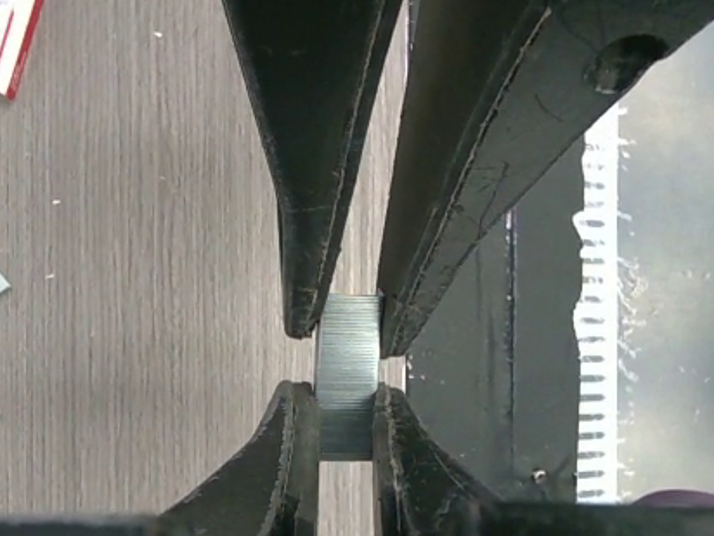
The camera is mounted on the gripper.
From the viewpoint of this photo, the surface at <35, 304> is 31.2 centimetres away.
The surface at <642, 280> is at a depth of 39.7 centimetres.
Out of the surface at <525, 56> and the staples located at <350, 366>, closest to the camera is the surface at <525, 56>.
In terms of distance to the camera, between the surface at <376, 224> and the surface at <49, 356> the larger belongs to the surface at <376, 224>.
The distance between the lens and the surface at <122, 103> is 33.0 centimetres.
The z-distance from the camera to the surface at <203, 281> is 33.3 centimetres.
